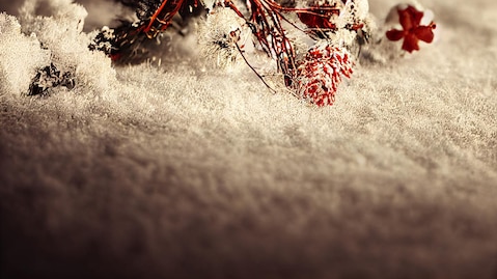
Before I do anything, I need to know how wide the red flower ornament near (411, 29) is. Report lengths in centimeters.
2.7 centimeters, roughly.
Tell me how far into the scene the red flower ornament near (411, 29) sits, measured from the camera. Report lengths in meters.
That's 0.399 meters.
